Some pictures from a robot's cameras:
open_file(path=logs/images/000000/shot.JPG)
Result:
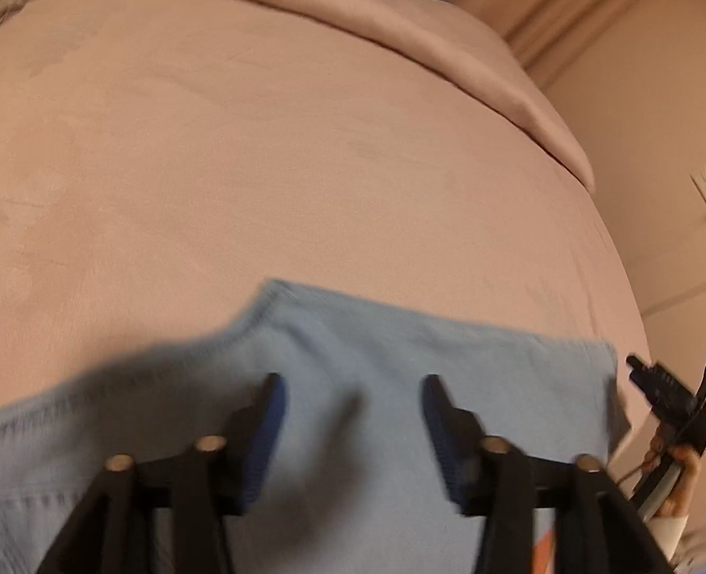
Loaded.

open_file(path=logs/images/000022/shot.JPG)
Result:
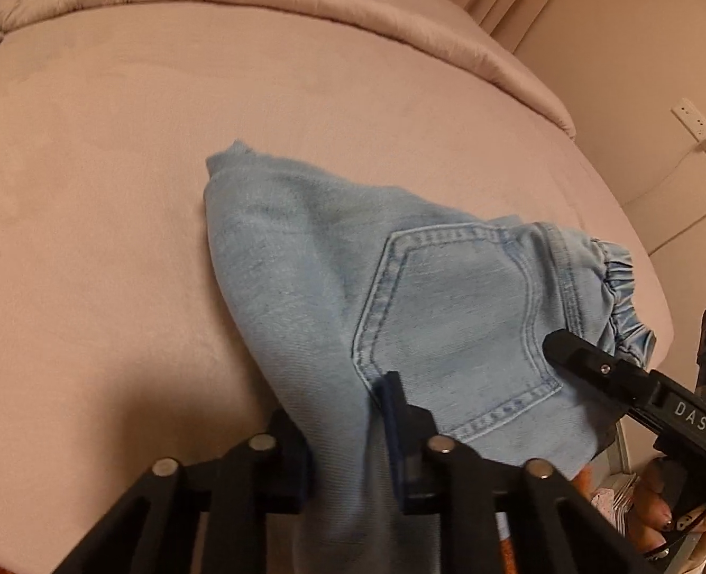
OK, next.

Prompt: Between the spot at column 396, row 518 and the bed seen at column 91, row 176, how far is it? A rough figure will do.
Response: 229 millimetres

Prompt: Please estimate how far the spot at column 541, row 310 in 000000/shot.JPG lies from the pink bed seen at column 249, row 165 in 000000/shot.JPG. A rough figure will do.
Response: 304 millimetres

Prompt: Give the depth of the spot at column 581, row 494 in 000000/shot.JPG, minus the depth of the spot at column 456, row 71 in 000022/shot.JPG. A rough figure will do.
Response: -496 millimetres

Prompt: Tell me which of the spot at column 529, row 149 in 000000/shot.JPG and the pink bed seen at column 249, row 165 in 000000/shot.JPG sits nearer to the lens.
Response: The pink bed seen at column 249, row 165 in 000000/shot.JPG

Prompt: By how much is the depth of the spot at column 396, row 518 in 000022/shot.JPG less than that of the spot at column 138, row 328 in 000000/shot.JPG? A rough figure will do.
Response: 42 millimetres

